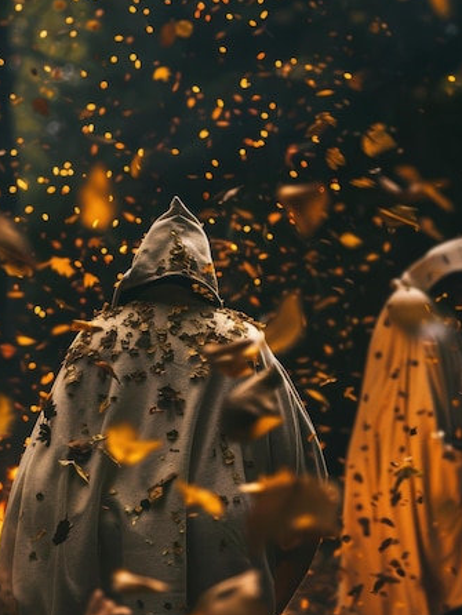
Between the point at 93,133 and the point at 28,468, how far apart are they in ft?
37.2

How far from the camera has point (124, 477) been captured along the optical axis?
4.15m

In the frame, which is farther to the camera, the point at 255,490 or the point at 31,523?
the point at 31,523

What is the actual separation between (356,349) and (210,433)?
882 cm

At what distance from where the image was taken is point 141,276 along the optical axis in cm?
445

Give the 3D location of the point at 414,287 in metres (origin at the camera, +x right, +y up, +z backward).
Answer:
(1.20, 0.13, -8.42)

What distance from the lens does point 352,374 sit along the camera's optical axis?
12.7 metres

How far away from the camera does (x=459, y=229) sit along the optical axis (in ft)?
44.5

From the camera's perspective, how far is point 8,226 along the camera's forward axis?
4.61m

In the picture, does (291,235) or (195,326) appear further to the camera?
(291,235)

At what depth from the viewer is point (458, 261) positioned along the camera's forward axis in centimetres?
836

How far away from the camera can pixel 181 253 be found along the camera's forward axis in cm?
446

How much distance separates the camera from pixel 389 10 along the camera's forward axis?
13.8 meters

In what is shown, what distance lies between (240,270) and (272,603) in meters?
8.37

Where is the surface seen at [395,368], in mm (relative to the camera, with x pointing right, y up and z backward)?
(1013, -379, -7932)

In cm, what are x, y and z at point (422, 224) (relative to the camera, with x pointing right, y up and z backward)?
(71, 31, -475)

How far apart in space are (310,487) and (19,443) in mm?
9053

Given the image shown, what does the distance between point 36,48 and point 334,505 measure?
14094mm

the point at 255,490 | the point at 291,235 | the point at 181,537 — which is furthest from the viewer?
the point at 291,235

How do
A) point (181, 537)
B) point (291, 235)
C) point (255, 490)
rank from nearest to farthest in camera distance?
point (255, 490) → point (181, 537) → point (291, 235)

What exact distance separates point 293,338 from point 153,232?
2.13 ft

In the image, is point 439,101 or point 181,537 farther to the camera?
point 439,101

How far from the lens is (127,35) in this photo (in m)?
15.4
